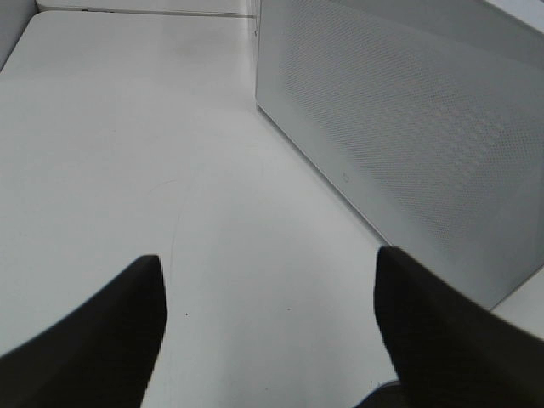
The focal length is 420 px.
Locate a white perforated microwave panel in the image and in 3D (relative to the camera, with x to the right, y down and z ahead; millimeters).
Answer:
(407, 118), at (108, -53, 331)

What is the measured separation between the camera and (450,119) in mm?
295

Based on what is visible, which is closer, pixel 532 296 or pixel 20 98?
pixel 532 296

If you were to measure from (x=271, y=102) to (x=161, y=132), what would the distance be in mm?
143

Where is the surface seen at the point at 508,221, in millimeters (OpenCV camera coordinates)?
(159, 24, 282)

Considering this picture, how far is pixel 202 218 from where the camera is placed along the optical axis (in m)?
0.446

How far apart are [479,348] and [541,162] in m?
0.219

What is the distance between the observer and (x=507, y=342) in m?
0.073

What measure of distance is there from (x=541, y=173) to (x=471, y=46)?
0.087 metres

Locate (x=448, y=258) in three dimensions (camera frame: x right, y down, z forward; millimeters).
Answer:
(148, 61, 351)

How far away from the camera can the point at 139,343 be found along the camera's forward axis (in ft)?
0.328

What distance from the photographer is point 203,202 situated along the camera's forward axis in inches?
18.09

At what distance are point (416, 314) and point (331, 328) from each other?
29.7 centimetres

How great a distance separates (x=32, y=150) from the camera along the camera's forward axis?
0.503 m

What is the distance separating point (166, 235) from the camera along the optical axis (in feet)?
1.412

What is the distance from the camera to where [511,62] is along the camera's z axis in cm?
24.2

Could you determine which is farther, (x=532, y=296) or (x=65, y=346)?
(x=532, y=296)
